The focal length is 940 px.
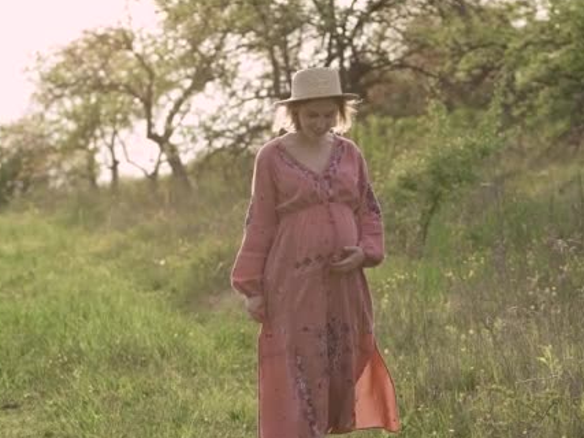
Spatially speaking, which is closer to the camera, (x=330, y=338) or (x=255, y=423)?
(x=330, y=338)

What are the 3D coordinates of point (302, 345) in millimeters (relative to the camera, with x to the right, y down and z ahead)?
(47, 539, 4010)

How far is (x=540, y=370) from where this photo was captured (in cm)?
499

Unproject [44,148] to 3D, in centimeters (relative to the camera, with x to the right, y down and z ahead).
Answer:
(-800, -228, 3076)

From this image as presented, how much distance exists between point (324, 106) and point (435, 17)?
1367 centimetres

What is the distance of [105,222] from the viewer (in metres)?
18.6

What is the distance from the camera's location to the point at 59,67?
2365 centimetres

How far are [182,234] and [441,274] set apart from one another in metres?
6.65

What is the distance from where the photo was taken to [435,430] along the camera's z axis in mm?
4781

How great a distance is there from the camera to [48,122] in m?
29.1

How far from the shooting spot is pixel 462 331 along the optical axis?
20.8 feet

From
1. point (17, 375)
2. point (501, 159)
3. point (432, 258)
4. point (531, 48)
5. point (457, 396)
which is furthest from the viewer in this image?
point (501, 159)

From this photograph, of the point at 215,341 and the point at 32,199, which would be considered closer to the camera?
the point at 215,341

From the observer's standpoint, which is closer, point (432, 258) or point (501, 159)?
point (432, 258)

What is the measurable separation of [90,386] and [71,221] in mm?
14900

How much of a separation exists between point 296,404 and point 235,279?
0.59 m

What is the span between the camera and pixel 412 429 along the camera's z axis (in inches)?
191

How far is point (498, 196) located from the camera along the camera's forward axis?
450 inches

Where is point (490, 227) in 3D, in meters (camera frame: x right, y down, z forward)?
(2.14, 0.10, 10.06)

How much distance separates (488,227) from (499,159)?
16.9ft

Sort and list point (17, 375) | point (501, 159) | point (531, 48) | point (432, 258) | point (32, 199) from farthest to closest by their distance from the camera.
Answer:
point (32, 199), point (501, 159), point (531, 48), point (432, 258), point (17, 375)

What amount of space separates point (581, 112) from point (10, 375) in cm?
820

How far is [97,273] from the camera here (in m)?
11.4
